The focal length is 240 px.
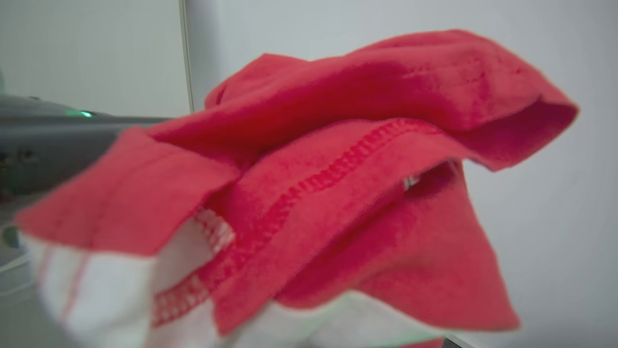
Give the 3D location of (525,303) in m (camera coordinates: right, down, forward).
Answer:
(0.403, 0.239, 0.413)

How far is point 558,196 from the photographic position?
34.3 cm

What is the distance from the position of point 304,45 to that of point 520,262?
61.8 centimetres

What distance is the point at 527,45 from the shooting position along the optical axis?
31.7 cm

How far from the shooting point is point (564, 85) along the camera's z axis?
0.306m

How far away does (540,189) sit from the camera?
0.355 meters

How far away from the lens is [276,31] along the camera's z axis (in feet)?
1.933

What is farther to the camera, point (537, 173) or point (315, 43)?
point (315, 43)

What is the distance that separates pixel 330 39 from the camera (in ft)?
1.657

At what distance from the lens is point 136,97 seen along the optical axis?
67.2cm

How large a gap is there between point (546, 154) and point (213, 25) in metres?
0.891

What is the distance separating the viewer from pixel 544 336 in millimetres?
405

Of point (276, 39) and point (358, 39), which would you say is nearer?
point (358, 39)

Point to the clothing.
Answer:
(338, 183)

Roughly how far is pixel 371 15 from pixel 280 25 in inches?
9.63

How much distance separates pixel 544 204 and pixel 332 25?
50.4 centimetres

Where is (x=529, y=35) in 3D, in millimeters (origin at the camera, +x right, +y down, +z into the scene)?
(313, -195, 313)

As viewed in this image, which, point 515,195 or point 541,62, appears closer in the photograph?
point 541,62
